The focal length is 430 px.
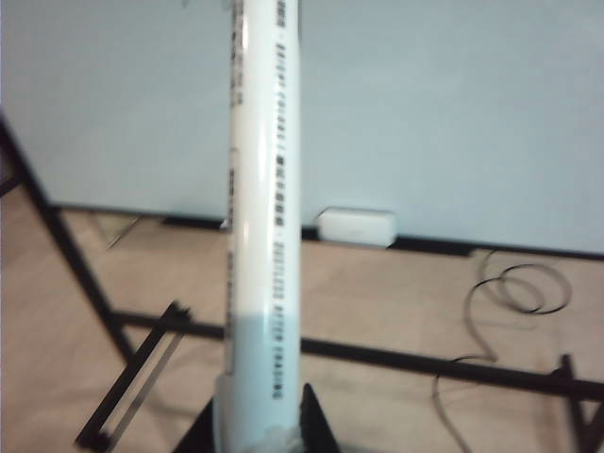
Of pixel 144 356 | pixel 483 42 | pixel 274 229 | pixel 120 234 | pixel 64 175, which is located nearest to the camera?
pixel 274 229

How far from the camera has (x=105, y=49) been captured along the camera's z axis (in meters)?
0.694

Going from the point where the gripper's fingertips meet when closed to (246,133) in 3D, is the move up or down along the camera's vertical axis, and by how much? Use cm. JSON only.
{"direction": "up", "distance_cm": 5.5}

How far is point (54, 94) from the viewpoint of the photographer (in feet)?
2.550

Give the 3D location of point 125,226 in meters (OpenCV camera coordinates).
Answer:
(-0.915, 0.004, 2.160)

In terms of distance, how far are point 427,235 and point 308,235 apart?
213mm

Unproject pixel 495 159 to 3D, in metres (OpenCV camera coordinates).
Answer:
(0.275, -0.095, 0.629)

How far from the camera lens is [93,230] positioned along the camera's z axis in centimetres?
214.8

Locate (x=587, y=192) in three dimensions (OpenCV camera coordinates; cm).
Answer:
(40.4, -4.6, 62.2)

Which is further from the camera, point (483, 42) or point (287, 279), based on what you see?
point (483, 42)

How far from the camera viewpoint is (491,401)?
1202 mm

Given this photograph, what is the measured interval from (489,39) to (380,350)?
0.682 m

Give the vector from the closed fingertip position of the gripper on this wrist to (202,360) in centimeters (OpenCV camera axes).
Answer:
(-34.0, 41.4, 133.4)

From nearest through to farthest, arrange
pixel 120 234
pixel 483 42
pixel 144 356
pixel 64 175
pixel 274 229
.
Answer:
pixel 274 229 → pixel 483 42 → pixel 64 175 → pixel 144 356 → pixel 120 234

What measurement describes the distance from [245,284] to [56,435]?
1508 mm

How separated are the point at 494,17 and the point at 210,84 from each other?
413 millimetres

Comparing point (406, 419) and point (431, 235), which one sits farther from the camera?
point (406, 419)

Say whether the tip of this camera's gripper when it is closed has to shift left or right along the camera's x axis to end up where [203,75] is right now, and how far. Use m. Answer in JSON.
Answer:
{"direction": "left", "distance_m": 0.154}

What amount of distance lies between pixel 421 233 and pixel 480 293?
92.4cm

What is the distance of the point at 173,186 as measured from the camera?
0.838 m

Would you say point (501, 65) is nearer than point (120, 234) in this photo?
Yes

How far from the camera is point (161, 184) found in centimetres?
84.3

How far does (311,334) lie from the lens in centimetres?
146.5

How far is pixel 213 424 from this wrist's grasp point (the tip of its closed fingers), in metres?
0.016

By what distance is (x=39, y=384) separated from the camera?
1.408m

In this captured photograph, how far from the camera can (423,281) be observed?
5.293 ft

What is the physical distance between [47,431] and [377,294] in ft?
3.717
